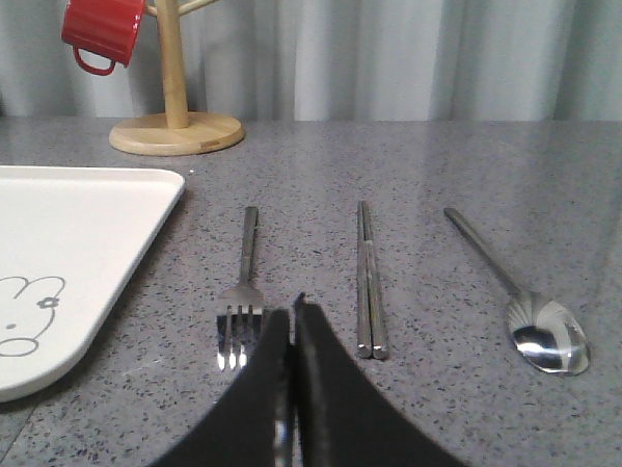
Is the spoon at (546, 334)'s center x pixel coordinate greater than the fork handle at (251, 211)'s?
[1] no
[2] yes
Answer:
2
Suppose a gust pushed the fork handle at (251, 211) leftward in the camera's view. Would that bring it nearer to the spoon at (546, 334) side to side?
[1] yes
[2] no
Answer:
2
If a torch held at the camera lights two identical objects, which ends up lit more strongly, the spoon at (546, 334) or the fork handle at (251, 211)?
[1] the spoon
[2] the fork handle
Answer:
1
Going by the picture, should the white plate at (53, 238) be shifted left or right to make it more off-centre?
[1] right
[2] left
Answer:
2
